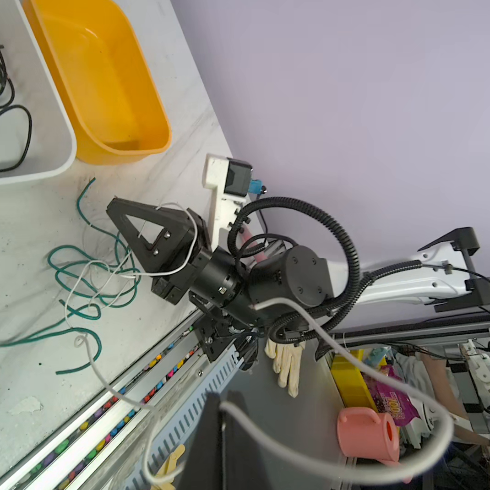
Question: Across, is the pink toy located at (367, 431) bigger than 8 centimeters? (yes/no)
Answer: Yes

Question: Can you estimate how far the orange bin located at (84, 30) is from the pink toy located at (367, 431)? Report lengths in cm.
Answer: 96.5 centimeters

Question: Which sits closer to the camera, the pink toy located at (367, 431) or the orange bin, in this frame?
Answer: The orange bin

